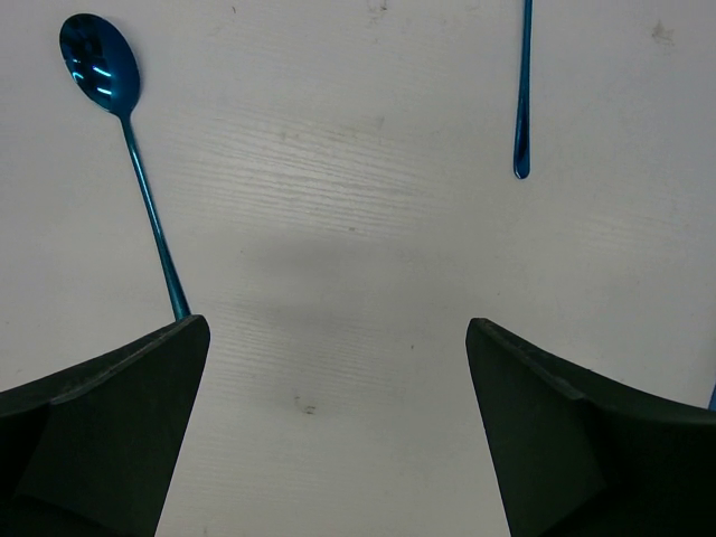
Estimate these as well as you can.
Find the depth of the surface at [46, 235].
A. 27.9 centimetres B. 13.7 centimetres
A
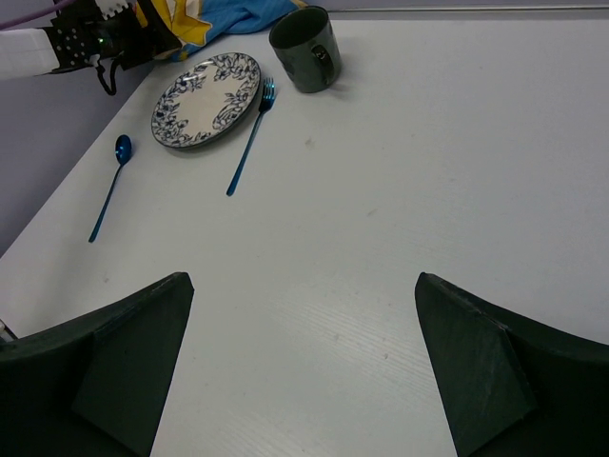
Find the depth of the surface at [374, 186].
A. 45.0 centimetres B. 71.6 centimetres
A
